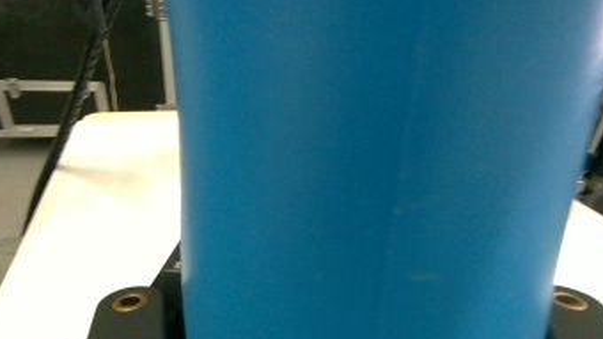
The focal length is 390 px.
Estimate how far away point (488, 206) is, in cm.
4.7
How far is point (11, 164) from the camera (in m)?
1.63
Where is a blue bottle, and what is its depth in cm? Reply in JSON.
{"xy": [389, 118], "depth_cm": 4.2}
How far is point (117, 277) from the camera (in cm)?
27.2
